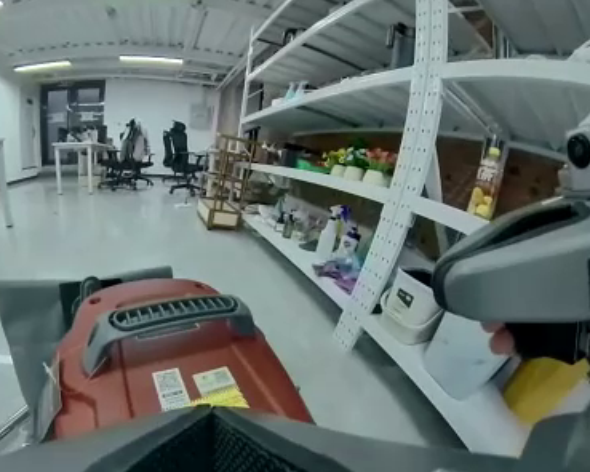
Which one is deeper in the image, the point at <247, 303> or the point at <403, 269>? Format: JSON Answer: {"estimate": "point at <247, 303>"}
From the camera's point of view, is the point at <366, 122> or the point at <422, 244> farther away? Format: JSON Answer: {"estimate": "point at <366, 122>"}
Which is nearest the camera out of the point at <320, 260> and the point at <295, 312>? Format: JSON Answer: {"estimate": "point at <295, 312>"}
How far is the point at <320, 260> away from the point at <247, 303>, in m? Format: JSON Answer: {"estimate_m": 0.46}
Find the depth of the point at <275, 133>. Measure in m. Format: JSON Answer: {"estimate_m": 3.01}
Estimate, in the real 3D scene, the distance from the point at <403, 269> to the point at <422, 244>. Measure in m. Format: JSON Answer: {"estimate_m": 0.60}
Between the point at <366, 122> and the point at <295, 312>, what's the distance, in m? Format: JSON Answer: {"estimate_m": 1.30}
